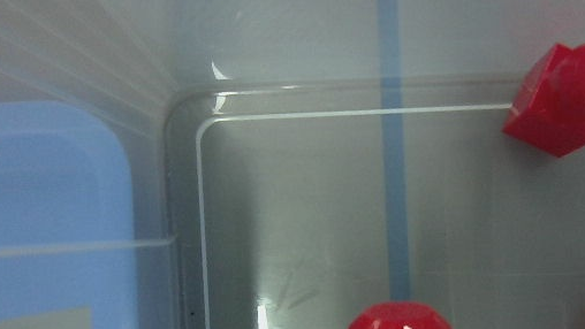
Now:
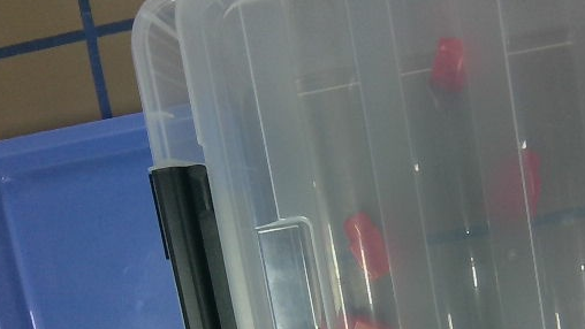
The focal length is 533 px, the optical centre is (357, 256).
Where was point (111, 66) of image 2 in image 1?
out of view
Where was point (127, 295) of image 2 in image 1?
out of view
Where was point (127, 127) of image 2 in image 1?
out of view
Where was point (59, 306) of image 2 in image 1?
out of view
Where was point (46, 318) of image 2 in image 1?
out of view
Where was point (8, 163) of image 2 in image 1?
out of view
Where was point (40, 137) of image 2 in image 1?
out of view
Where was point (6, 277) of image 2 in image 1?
out of view
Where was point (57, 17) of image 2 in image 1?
out of view
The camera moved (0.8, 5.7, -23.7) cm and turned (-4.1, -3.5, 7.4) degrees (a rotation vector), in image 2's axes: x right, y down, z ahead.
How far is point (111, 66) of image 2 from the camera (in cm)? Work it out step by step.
Same point in image 1: out of view, so can't triangulate
Estimated depth ≈ 46.9 cm
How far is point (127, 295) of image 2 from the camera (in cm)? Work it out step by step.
Same point in image 1: out of view, so can't triangulate
Estimated depth ≈ 49.1 cm
